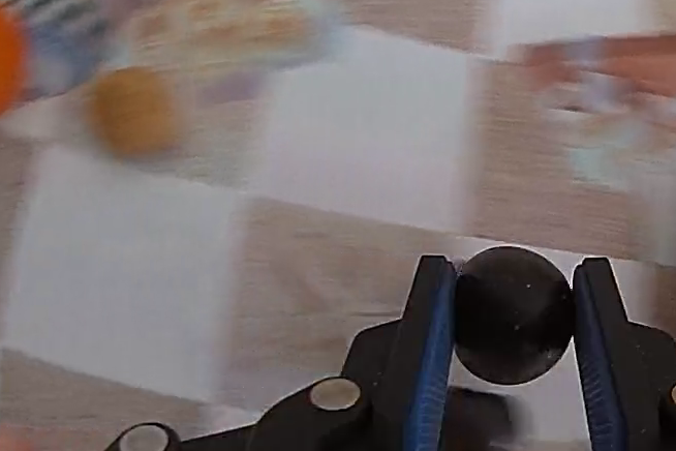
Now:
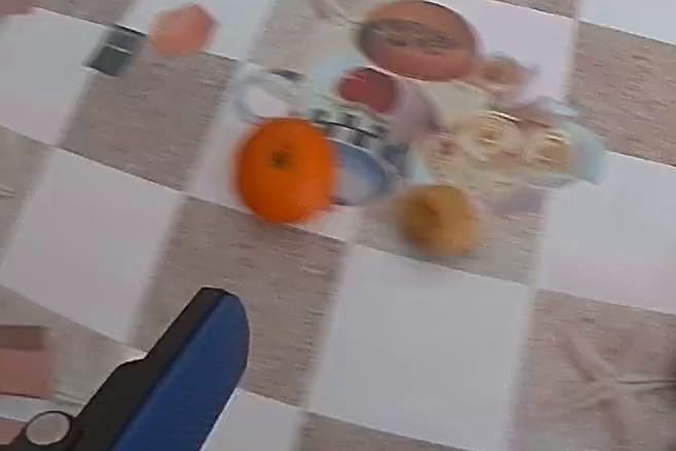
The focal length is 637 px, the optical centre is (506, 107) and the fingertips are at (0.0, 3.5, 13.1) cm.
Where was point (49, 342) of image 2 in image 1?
out of view
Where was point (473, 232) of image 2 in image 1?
[175, 125]
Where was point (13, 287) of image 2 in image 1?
out of view
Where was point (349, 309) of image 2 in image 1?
[40, 224]
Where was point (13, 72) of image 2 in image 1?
out of view
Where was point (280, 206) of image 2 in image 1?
out of view
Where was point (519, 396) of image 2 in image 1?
[227, 330]
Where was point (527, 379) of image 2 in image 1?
[237, 308]
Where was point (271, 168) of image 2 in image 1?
out of view
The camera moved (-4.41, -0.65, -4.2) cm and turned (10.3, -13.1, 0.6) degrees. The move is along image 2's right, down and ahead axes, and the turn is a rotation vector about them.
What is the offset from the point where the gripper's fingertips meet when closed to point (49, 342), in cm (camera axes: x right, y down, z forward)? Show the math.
Match in image 1: out of view, so can't triangulate
Estimated depth ≈ 17.2 cm
Right of the camera ≈ -16.3 cm
Down from the camera ≈ 8.4 cm
Offset = (right, down, depth) - fingertips = (-16.3, 8.4, 17.2) - (0.0, 3.5, 13.1) = (-16.3, 4.9, 4.1) cm
Between the fingers? no
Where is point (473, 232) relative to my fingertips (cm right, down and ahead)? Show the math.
Match in image 1: (175, 125)
Lens distortion: too large to triangulate
Estimated depth ≈ 21.0 cm
Right of the camera = (x - centre x) · depth / focal length = (473 - 506) · 21.0 / 637 = -1.1 cm
Down from the camera = (y - centre y) · depth / focal length = (232 - 107) · 21.0 / 637 = 4.1 cm
Offset = (right, down, depth) - fingertips = (-1.1, 4.1, 21.0) - (0.0, 3.5, 13.1) = (-1.1, 0.6, 7.9) cm
Between the fingers? no
